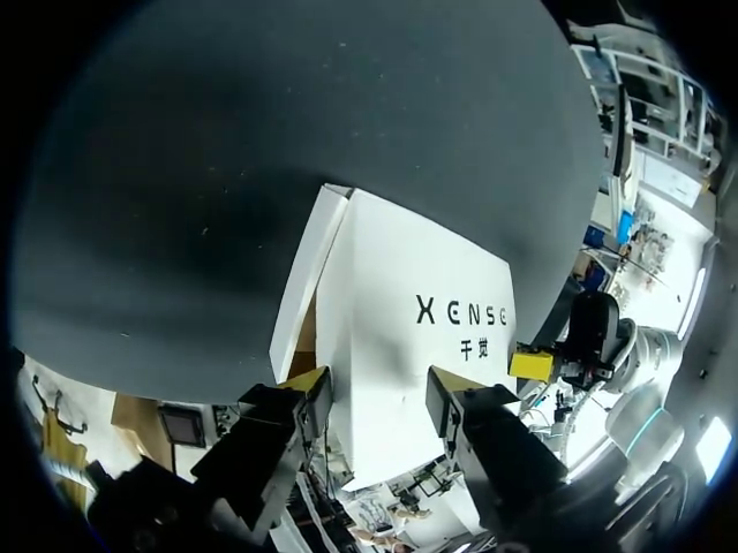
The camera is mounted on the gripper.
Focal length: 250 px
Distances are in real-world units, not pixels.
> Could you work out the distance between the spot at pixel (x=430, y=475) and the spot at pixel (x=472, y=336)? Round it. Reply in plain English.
Roughly 513 centimetres.
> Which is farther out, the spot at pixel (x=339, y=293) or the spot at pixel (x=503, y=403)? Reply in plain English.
The spot at pixel (x=339, y=293) is more distant.
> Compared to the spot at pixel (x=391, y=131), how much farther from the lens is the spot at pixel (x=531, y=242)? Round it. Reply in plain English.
It's 17 centimetres deeper.
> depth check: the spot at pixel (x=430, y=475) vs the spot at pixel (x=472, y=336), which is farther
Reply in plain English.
The spot at pixel (x=430, y=475) is deeper.
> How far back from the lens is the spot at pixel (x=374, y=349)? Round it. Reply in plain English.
12 centimetres.
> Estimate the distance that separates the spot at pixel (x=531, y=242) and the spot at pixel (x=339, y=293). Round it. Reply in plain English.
I'd say 32 centimetres.
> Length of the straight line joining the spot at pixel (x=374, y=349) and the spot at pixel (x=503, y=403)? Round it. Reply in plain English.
Looks like 7 centimetres.
